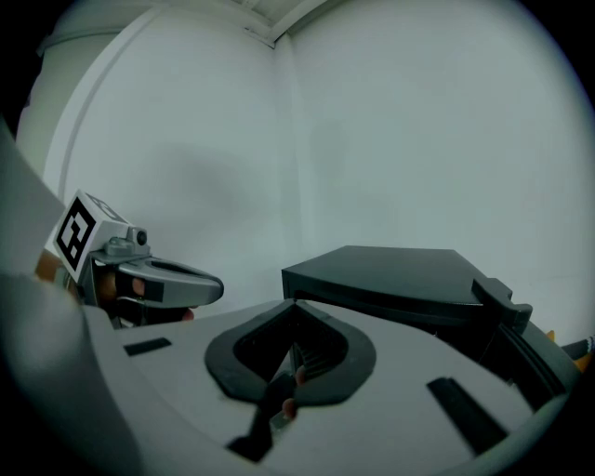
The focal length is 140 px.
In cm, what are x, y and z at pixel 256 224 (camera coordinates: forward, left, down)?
(62.3, 19.1, -3.8)

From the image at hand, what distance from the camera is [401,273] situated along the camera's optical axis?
212 millimetres

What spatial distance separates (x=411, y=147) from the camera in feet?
1.115

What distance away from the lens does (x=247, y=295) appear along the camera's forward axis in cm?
58.9

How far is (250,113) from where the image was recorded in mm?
567

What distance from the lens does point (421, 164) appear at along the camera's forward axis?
33.0cm

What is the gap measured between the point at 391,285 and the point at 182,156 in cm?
69.3

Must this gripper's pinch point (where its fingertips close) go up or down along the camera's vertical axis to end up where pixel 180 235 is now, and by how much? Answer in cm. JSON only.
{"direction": "up", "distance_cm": 4.3}

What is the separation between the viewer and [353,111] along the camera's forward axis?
44.3 centimetres

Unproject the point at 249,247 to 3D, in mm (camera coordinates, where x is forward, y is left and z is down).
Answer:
(600, 215, 66)

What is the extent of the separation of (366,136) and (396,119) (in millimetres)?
126

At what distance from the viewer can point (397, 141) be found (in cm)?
36.7

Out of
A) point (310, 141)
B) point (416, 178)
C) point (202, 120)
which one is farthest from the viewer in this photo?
point (310, 141)

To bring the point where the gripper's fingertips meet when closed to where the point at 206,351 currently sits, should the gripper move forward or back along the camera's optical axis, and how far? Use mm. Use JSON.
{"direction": "back", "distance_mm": 67}

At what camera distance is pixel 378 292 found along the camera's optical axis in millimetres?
166

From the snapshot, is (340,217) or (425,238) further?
(340,217)

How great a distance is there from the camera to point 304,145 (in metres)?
0.618

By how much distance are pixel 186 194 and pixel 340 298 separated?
1.840 feet

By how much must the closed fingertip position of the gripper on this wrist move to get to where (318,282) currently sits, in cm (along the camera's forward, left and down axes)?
(12.5, -4.2, 3.2)

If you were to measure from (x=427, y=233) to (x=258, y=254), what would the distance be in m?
0.660

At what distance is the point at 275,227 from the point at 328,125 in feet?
1.778

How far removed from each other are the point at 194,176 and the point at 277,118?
1.866 feet

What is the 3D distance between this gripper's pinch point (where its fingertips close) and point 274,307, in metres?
0.015

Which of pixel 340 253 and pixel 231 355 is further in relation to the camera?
pixel 340 253

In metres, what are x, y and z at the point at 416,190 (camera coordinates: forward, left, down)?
(0.355, -0.375, -0.135)

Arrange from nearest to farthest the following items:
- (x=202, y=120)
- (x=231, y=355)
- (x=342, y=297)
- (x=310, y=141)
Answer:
(x=231, y=355) < (x=342, y=297) < (x=202, y=120) < (x=310, y=141)
